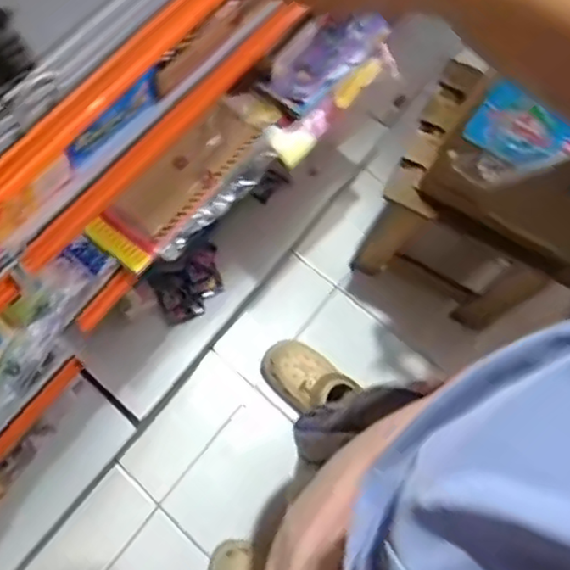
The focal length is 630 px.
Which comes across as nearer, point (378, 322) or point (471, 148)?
point (471, 148)

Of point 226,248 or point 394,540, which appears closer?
point 394,540

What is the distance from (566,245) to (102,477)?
0.924 m

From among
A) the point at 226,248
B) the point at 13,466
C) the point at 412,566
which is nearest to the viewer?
the point at 412,566

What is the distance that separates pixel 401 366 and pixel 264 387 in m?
0.288

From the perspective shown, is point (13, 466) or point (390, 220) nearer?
point (13, 466)

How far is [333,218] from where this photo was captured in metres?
1.474

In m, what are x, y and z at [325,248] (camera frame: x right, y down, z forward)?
(0.087, -0.086, 1.457)

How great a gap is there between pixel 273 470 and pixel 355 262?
482mm

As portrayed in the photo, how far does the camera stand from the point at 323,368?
1.336 metres

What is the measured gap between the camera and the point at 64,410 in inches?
46.58

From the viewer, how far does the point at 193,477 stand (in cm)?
134.2

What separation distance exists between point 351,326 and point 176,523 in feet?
1.787

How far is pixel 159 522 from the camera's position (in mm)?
1264

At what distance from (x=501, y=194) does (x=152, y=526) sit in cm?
86.9

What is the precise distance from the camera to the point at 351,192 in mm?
1520

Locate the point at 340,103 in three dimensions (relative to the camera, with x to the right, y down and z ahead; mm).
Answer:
(97, -317, 1095)

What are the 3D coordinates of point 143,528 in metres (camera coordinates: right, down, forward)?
(-0.273, 0.455, 1.260)

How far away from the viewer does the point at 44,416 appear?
117.9cm

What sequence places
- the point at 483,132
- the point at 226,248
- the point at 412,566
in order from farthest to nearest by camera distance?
1. the point at 226,248
2. the point at 483,132
3. the point at 412,566

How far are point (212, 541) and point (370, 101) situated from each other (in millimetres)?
993

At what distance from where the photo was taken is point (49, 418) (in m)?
1.175

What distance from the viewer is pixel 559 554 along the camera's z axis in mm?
232
